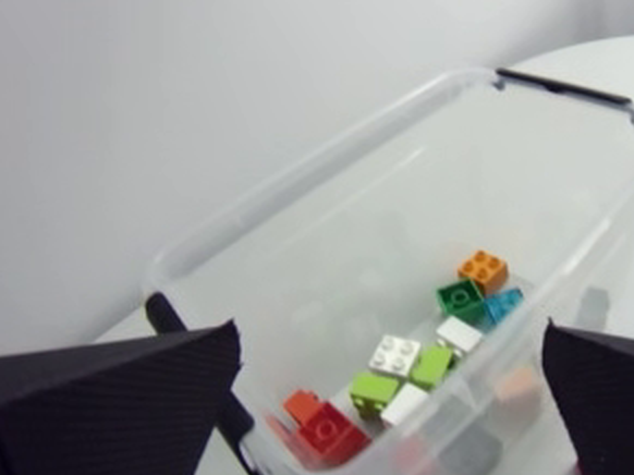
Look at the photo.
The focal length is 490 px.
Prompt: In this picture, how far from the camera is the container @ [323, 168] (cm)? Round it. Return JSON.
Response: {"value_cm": 31}

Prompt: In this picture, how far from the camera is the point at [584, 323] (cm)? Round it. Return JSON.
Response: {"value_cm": 26}

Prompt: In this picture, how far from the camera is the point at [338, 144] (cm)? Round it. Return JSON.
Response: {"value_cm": 32}

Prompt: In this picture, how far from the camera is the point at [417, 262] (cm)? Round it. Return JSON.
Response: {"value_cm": 39}

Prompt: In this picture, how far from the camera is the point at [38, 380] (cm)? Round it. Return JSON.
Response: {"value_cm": 5}

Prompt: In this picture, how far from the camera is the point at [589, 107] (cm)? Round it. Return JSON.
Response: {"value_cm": 27}

